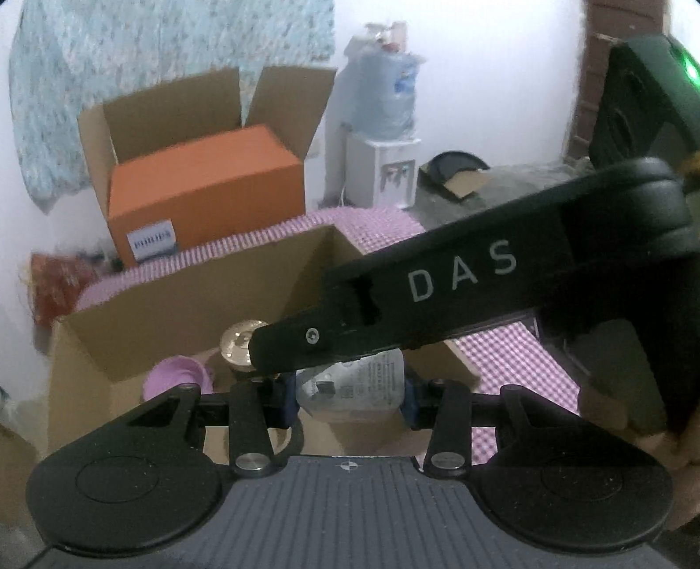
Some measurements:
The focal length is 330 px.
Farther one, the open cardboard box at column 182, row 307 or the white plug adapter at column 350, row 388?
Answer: open cardboard box
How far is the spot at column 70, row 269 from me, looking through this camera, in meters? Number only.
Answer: 0.794
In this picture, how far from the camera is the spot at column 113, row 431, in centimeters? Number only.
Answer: 6.0
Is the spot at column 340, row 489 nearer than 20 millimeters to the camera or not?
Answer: no
